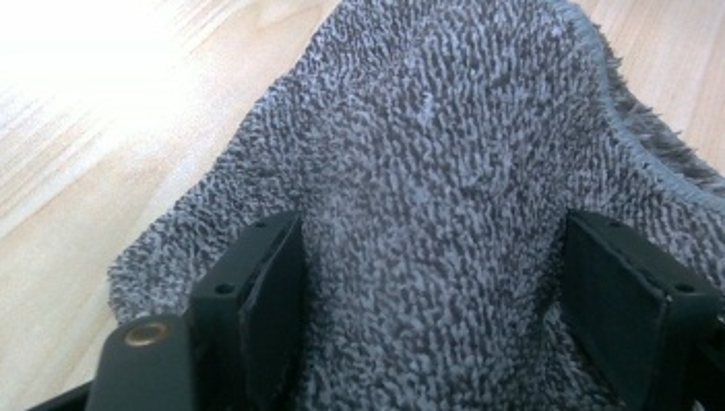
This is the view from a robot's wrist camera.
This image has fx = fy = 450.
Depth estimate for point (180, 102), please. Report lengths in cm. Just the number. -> 15.1
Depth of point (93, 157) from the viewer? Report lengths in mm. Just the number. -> 142
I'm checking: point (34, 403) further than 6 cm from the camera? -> yep
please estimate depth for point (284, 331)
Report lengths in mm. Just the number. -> 82
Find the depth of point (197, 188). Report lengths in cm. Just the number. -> 11.6
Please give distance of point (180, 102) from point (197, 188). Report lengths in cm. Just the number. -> 4.9
